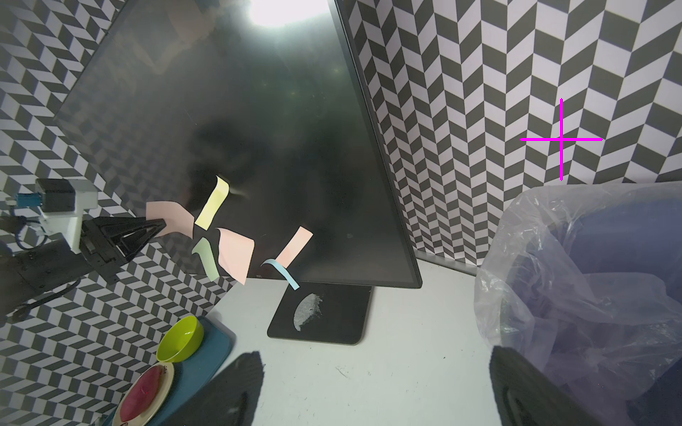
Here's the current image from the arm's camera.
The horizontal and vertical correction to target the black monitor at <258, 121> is 10.2 cm left and 6.5 cm up.
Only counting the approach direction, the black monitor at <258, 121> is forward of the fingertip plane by 19.4 cm.
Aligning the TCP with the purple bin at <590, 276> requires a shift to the right.
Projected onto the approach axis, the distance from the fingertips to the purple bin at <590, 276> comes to 10.6 cm.
